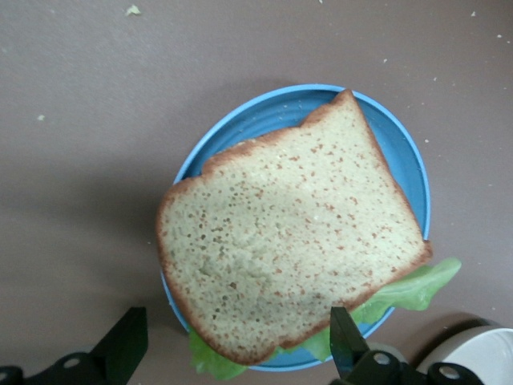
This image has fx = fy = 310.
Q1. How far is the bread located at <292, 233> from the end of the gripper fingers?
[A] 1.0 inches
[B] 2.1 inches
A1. [B] 2.1 inches

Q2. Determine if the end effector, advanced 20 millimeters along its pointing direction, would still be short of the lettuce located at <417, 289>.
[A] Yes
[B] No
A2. [A] Yes

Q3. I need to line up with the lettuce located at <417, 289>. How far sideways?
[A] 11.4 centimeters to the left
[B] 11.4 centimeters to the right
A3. [B] 11.4 centimeters to the right

